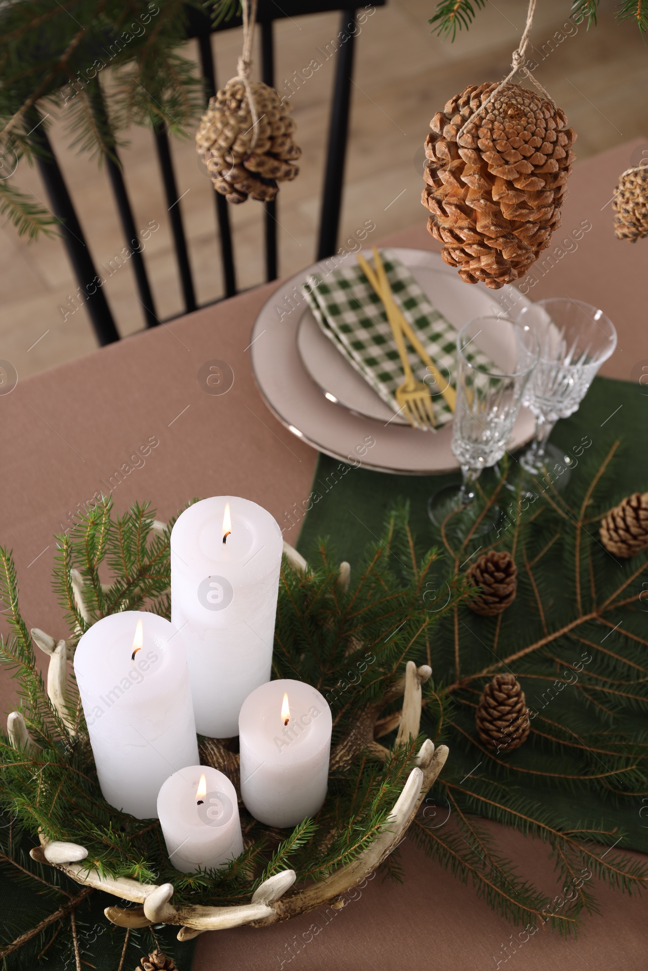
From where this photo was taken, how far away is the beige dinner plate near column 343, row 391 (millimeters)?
Somewhere near 1120 millimeters.
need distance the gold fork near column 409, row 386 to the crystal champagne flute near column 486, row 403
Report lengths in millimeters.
Roughly 111 millimeters.
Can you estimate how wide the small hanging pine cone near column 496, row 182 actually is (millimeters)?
Just about 81 millimeters.
